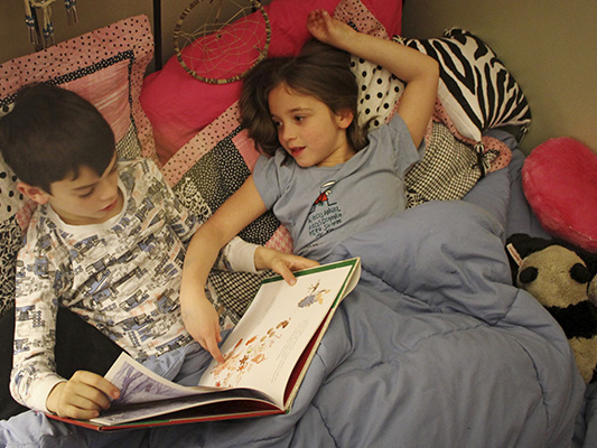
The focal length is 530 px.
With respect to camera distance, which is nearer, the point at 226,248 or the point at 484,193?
the point at 226,248

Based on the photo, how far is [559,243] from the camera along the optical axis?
1.24 meters

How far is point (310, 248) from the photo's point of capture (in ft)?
3.57

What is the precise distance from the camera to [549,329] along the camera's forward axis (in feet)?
3.11

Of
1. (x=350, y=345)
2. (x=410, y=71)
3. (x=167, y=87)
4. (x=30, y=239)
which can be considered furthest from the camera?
(x=410, y=71)

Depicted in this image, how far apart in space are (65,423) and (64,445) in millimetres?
26

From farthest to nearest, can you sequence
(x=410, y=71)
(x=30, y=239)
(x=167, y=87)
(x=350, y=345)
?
(x=410, y=71)
(x=167, y=87)
(x=350, y=345)
(x=30, y=239)

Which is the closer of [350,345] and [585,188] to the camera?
[350,345]

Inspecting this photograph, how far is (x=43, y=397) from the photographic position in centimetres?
67

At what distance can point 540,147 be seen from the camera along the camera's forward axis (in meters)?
1.32

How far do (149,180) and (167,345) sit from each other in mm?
267

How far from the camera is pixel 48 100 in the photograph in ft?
2.03

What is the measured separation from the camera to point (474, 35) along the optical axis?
4.70 ft

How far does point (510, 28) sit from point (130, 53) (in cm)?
97

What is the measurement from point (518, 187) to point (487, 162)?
10cm

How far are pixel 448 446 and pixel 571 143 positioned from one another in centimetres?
84

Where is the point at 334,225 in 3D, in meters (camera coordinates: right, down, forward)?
(0.07, 0.00, 1.09)

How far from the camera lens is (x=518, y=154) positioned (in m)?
1.43

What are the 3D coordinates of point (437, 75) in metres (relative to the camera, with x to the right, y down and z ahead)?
(0.32, -0.34, 1.23)

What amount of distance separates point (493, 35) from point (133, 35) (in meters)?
0.95

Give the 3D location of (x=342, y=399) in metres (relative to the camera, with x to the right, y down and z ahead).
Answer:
(0.06, 0.26, 0.79)

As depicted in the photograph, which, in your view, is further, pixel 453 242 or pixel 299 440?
pixel 453 242

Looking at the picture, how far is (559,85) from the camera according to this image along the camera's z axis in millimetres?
1325
